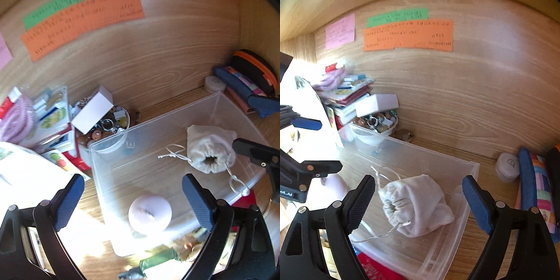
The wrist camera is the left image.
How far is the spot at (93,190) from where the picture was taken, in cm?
22.5 centimeters.
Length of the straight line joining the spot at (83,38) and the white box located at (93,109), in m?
0.123 meters.
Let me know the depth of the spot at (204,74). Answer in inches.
11.7 inches.
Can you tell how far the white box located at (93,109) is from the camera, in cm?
18.5 centimeters.
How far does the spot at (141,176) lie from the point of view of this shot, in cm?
22.7 centimeters.
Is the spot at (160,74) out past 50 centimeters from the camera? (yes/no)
No.
